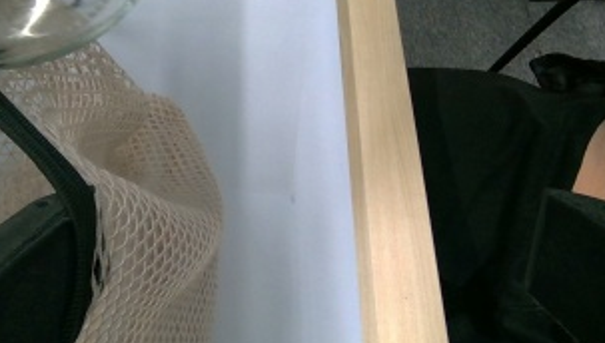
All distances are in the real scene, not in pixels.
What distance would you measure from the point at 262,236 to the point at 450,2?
3.507 ft

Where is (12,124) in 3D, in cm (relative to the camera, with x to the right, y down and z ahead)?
(-5.2, -0.8, 7.4)

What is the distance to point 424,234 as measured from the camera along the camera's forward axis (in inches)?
11.13

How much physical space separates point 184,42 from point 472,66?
88.6cm

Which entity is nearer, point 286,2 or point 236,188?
point 236,188

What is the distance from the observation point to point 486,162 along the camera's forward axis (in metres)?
0.41

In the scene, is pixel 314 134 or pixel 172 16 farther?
pixel 172 16

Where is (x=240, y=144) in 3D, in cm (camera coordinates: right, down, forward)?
(-4.3, -1.8, 29.5)

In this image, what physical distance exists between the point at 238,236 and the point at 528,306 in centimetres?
26.5

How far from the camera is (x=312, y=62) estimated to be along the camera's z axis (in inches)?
12.72

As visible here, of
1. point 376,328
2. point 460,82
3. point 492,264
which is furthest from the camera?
point 460,82

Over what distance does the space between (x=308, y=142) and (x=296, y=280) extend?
9.3 cm

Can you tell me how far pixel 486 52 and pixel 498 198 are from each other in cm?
79.3

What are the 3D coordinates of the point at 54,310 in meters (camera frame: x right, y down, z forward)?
(-0.042, 0.024, 0.070)

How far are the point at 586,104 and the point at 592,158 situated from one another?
69mm

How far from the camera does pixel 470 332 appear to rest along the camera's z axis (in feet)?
1.30

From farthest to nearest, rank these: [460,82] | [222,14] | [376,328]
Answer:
[460,82] > [222,14] > [376,328]

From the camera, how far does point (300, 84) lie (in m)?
0.32

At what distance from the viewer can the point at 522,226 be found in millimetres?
385

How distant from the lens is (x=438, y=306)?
265mm

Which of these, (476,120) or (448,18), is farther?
(448,18)

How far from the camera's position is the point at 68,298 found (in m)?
0.07

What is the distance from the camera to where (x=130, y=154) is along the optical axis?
278 mm
